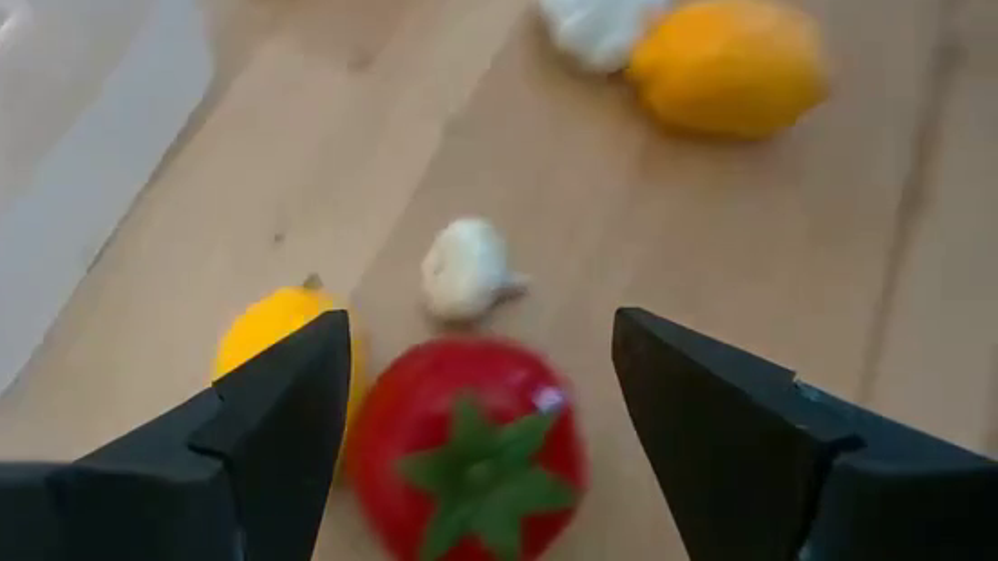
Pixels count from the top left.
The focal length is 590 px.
Q1. Find the tomato. Give the pixel, then the depth in centimetres. Write 'null' for anything that's not in the picture.
A1. <465, 455>, 14.4 centimeters

Q2. Is the breadth of the garlic bulb at <465, 268> smaller than 8.6 centimeters? Write 'null' for anything that's not in the picture.
A2. yes

